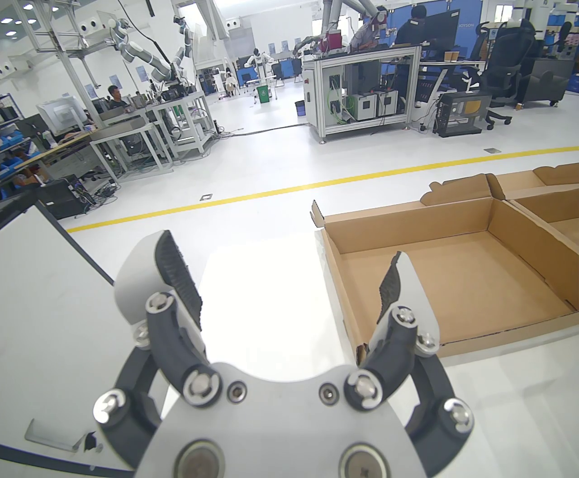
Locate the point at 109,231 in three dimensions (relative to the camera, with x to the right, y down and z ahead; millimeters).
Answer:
(-1760, -108, 2130)

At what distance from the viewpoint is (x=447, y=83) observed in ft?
9.044

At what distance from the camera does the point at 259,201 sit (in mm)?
2035

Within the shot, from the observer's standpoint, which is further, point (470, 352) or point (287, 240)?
point (287, 240)

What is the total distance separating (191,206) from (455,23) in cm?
346.1

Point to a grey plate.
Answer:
(280,417)

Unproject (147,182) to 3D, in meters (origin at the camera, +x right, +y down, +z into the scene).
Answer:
(-1.899, -0.837, 2.980)

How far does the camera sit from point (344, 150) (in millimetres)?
2574

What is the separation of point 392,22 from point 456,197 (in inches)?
147.71

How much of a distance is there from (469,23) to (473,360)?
3.778 metres

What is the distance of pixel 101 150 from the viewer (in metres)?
3.077

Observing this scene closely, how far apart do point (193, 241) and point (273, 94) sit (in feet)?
19.203

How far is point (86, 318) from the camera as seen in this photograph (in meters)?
0.429

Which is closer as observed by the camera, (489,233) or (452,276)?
(452,276)

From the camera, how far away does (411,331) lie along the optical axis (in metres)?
0.076

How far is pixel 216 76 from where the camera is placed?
595.7 cm

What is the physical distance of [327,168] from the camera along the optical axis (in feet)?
7.551

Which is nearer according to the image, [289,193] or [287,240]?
[287,240]
